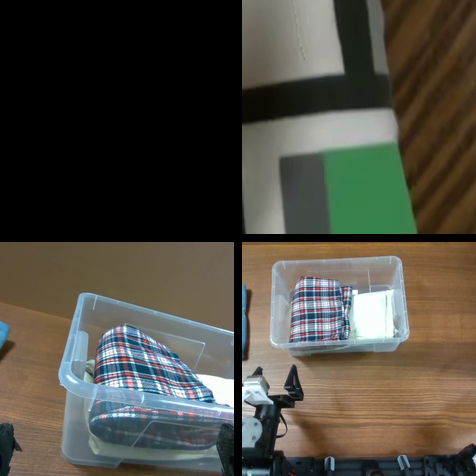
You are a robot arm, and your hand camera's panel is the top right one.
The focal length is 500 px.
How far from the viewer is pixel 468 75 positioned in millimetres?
106

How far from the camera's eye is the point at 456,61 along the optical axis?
0.349ft

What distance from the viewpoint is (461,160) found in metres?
0.108

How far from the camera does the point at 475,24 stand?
4.14 inches

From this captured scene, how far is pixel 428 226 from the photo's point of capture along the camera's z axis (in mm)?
110

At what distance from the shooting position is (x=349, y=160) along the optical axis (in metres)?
0.091
